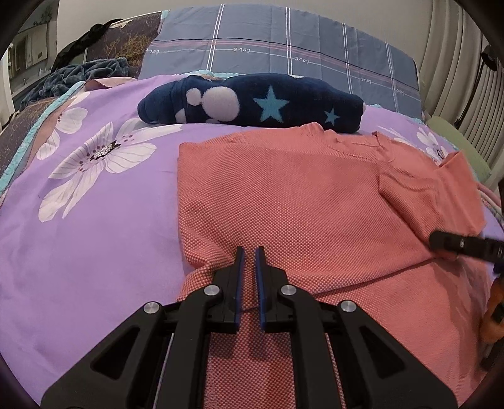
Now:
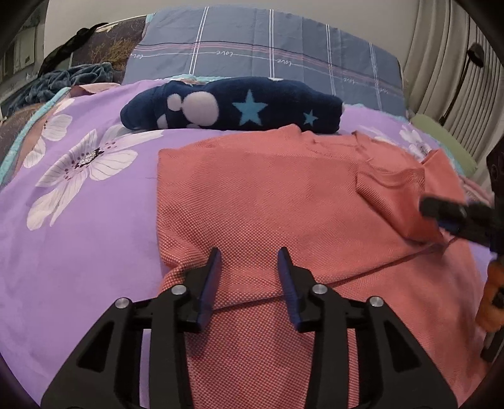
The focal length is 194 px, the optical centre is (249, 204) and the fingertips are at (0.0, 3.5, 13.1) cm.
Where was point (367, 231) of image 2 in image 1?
[389, 234]
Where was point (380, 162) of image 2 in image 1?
[401, 163]
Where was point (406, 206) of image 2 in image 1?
[424, 210]
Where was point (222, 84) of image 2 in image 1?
[241, 79]
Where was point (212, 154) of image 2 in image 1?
[234, 150]
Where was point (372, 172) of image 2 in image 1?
[393, 174]
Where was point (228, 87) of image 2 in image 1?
[248, 83]
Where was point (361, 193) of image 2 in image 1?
[383, 194]
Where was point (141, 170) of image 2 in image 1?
[160, 164]
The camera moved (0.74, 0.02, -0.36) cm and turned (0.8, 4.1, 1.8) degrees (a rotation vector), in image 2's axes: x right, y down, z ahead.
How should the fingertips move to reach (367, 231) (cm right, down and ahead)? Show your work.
Match in image 1: (389, 234)
Lens distortion: too large to triangulate
Depth ≈ 14.3 cm
Right of the camera ≈ 10.1 cm
Down from the camera ≈ 2.3 cm
Offset = (right, down, depth) - fingertips = (10.1, 2.3, 14.3) - (0.0, 3.5, 13.1) = (10.1, -1.2, 1.2) cm
Would the fingertips close on that exact spot? no
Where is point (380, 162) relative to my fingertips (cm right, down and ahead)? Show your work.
Match in image 1: (401, 163)
Lens distortion: too large to triangulate
Depth ≈ 21.7 cm
Right of the camera ≈ 18.0 cm
Down from the camera ≈ -5.8 cm
Offset = (right, down, depth) - fingertips = (18.0, -5.8, 21.7) - (0.0, 3.5, 13.1) = (18.0, -9.3, 8.6) cm
Would the fingertips close on that exact spot? no
